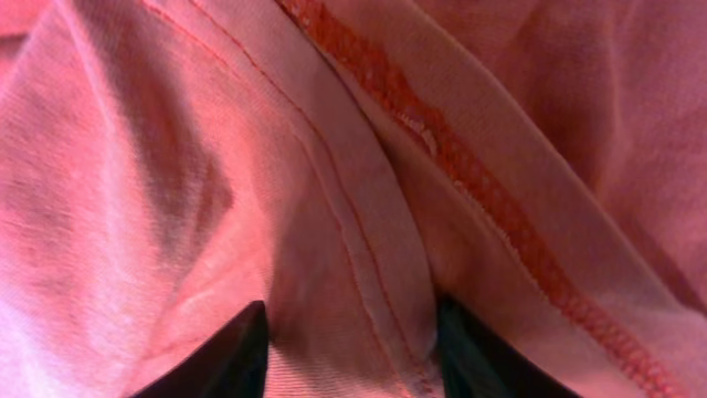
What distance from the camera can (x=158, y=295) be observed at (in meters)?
0.10

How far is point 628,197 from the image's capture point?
7.9 cm

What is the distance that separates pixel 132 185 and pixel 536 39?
99 mm

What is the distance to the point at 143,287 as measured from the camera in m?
0.09

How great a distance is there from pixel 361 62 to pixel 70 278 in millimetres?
95

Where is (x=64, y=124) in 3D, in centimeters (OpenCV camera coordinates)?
(-7.4, -1.9, 9.2)

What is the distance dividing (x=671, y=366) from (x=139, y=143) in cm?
13.4

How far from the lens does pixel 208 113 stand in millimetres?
85

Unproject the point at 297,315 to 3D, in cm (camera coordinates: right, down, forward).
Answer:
(-1.3, 3.0, 9.2)

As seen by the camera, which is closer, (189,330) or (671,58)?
(671,58)

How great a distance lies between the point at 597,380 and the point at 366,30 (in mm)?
97

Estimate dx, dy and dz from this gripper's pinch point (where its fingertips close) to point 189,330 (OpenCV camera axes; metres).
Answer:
(-0.045, 0.003, 0.006)

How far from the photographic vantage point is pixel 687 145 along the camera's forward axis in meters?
0.07

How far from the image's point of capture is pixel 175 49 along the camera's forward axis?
0.08 metres

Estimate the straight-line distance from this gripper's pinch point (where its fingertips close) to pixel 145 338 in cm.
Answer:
5.9

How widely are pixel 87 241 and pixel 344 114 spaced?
76 millimetres

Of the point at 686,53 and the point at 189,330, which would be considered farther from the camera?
the point at 189,330

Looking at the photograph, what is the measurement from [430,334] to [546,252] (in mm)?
33

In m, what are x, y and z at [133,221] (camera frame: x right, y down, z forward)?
(-0.055, 0.006, 0.090)

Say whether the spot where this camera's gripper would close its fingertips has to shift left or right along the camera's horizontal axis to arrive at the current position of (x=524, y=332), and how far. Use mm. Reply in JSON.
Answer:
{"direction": "right", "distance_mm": 40}

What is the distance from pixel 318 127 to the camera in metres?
0.08

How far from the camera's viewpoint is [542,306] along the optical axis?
3.15 inches

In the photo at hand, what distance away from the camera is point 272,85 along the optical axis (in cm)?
7.9
